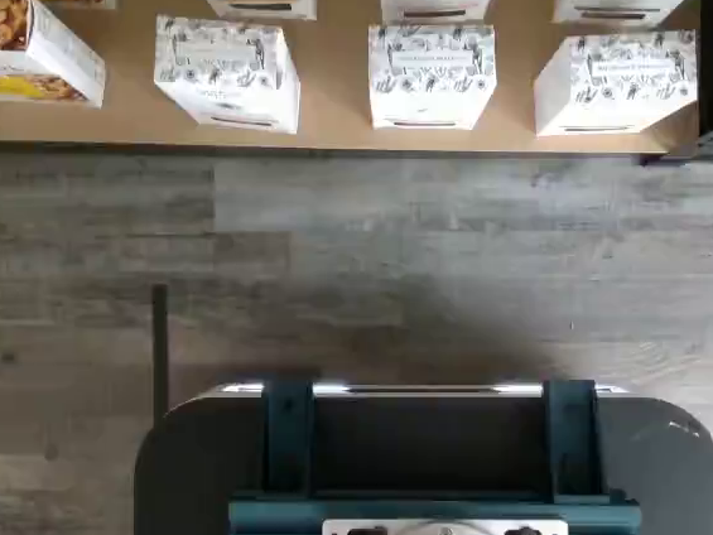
Operator: Depth comparison between pixel x=245, y=284 and the dark mount at x=433, y=473: which is farther?
Robot: Pixel x=245, y=284
Operator: What distance separates pixel x=481, y=56 from the camera, in m?
Robot: About 0.73 meters
Operator: Roughly how far is pixel x=536, y=119 from the dark mount at x=433, y=473 in the actual scene, in m?
Robot: About 0.46 meters
Operator: Please estimate how far pixel x=104, y=534 lies from pixel x=422, y=18. In m, please.
Robot: About 0.76 meters
Operator: How far apart, point to point, are pixel x=148, y=83 and pixel x=702, y=119, in m?
Robot: About 0.66 meters
Operator: Need depth of pixel x=148, y=83 from the camera. In m, please.
Robot: About 0.93 meters
Operator: In the actual world, pixel x=481, y=56 is how far from pixel x=245, y=284, in m?
Robot: About 0.43 meters
Operator: How far does the camera sit from pixel x=422, y=18, in m?
Robot: About 0.89 meters
